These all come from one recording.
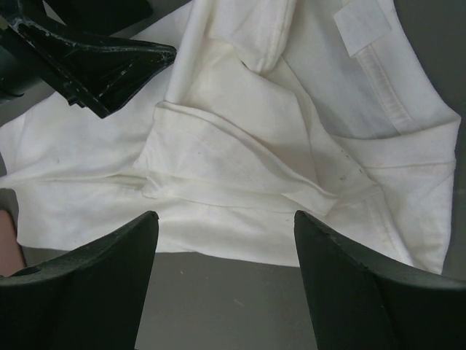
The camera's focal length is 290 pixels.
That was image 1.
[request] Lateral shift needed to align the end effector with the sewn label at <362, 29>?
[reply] 88 mm right
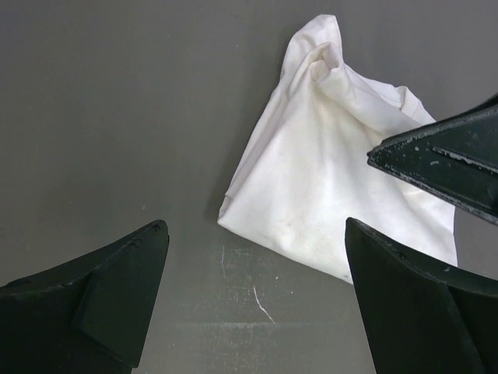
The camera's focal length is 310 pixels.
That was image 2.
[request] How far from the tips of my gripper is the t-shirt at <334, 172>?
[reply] 135 mm
